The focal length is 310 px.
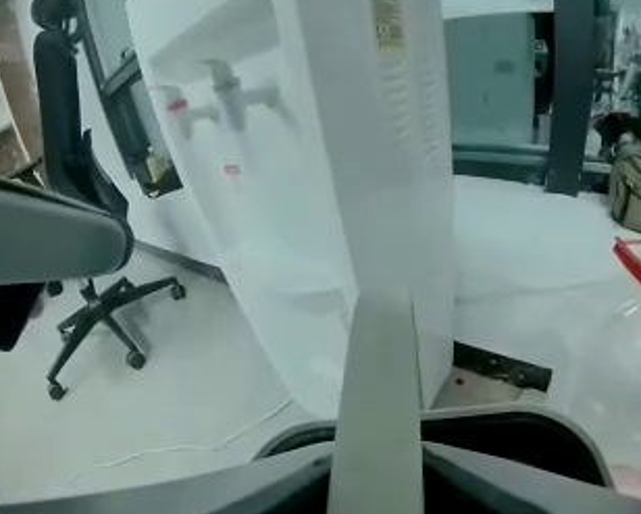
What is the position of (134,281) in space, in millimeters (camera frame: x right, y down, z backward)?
(-1005, 118, -1622)

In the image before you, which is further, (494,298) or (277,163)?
(494,298)

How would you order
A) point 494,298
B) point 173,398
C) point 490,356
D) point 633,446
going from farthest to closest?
point 173,398 > point 490,356 > point 494,298 > point 633,446

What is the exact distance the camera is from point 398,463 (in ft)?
0.229

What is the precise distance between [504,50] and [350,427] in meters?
0.890

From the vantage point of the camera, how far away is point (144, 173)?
1.492m

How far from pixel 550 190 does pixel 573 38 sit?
32.2 centimetres

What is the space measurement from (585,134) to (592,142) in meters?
0.248

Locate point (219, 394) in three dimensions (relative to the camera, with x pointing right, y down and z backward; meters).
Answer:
(-0.293, 0.378, -0.836)

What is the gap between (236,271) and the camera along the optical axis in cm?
51.3

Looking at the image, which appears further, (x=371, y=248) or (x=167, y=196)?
(x=167, y=196)

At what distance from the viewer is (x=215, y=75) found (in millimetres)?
264

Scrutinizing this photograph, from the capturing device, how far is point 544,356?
1.687 ft

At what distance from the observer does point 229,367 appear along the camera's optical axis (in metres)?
0.916

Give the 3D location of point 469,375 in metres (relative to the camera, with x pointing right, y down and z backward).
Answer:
(0.355, 0.289, -0.670)

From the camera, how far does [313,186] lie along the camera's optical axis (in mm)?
281

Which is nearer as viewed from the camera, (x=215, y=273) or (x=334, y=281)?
(x=334, y=281)

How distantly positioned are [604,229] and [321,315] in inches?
20.85

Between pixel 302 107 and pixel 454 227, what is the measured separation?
15.77 inches

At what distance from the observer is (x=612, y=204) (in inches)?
17.13

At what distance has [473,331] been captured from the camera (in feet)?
2.015

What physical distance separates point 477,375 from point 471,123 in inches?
26.94

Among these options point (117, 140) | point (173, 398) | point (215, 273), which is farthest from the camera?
point (117, 140)
